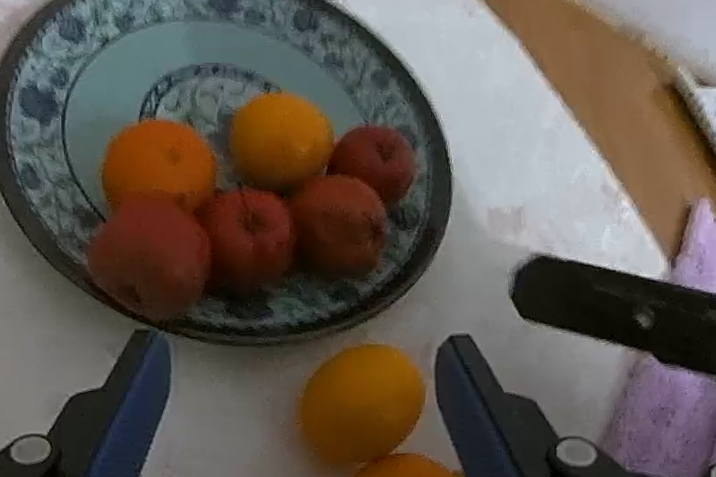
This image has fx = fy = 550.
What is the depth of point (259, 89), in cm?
22.7
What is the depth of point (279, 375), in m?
0.17
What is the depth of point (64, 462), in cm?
7.2
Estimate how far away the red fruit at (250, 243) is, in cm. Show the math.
Real size ≈ 3.0 cm
Endpoints: (238, 188), (260, 288)
Apparent size = √((260 - 238)² + (288 - 188)²) = 102 px
Depth = focal length · real size / apparent size = 550 · 3.0 / 102 = 16.2 cm
